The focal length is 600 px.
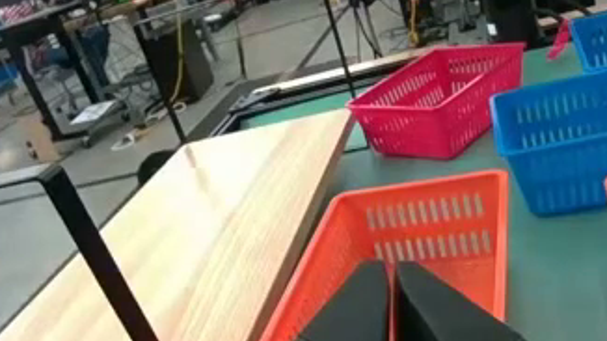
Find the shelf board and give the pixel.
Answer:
(181, 287)

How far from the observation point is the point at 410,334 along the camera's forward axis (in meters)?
0.085

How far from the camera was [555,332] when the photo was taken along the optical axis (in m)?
0.334

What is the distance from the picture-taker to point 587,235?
1.301 ft

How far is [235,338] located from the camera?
14.78 inches

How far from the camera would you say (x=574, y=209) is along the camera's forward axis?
0.423m

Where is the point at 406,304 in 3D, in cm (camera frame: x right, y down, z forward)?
(1.5, 1.9, 8.7)

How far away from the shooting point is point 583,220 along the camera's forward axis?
412 mm

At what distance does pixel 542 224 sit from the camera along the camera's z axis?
1.392ft

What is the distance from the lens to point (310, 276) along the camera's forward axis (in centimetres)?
37.2
